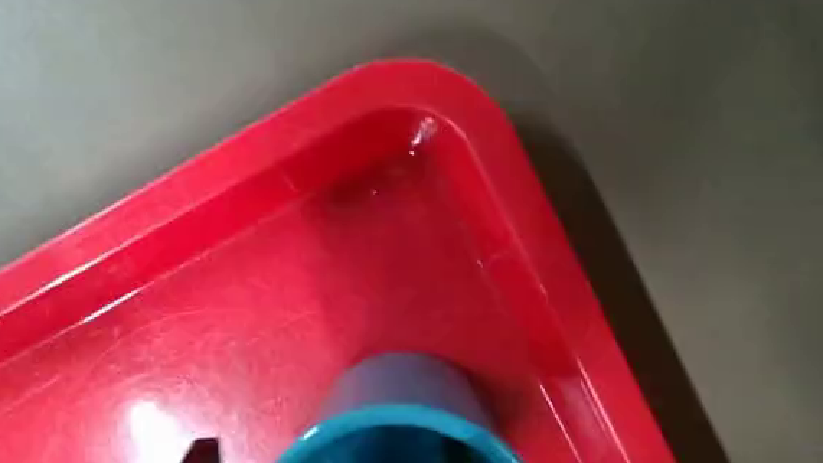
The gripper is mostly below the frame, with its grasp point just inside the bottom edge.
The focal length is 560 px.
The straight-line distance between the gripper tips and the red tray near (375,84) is 0.11 m.
